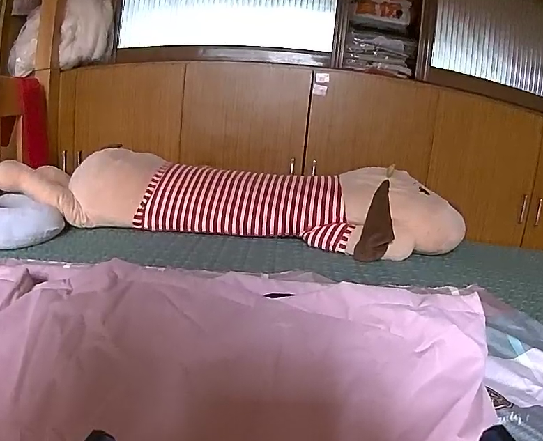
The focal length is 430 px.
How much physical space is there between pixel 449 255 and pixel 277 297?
2.871ft

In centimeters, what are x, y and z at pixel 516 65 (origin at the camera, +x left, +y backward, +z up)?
(-81.2, -124.3, 57.7)

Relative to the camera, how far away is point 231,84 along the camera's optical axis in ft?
4.249

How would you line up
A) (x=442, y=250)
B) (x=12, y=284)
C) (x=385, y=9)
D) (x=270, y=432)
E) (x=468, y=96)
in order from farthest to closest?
(x=385, y=9), (x=468, y=96), (x=442, y=250), (x=12, y=284), (x=270, y=432)

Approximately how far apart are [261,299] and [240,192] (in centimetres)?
76.1

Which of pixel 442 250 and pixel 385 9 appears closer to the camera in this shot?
pixel 442 250

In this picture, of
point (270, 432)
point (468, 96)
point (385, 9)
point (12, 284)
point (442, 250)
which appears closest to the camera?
point (270, 432)

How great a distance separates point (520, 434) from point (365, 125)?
41.23 inches

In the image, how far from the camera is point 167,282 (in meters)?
0.375

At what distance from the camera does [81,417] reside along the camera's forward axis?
0.803ft

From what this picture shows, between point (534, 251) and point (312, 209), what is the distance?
33.08 inches

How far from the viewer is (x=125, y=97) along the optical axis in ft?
4.329

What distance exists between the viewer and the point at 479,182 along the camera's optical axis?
4.262ft

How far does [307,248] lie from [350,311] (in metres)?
0.715

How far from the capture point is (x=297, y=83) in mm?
1283

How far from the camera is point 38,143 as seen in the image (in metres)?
1.251

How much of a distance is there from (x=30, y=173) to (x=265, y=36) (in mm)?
829

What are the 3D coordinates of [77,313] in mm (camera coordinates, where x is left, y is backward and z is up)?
(167, -335, -73)

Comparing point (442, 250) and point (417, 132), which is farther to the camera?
point (417, 132)

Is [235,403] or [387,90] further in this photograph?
[387,90]

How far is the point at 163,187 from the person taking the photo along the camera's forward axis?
44.01 inches

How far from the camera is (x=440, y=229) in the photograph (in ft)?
3.447

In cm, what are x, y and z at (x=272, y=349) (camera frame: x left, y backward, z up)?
(0.0, -31.1, -9.6)
